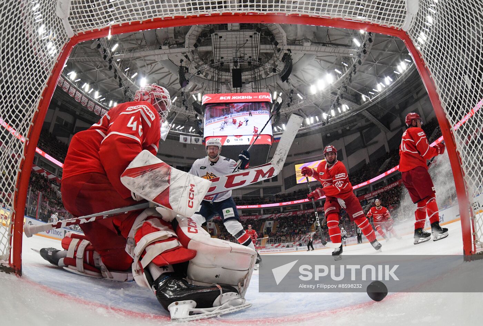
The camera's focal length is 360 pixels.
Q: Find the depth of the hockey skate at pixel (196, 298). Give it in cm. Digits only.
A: 139.0
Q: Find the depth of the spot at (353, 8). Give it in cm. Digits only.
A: 190.0
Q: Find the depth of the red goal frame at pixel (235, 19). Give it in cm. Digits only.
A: 197.1
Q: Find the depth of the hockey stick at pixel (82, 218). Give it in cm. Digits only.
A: 165.5
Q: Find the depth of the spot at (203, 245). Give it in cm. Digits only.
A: 150.9
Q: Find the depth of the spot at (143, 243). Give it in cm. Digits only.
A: 149.3
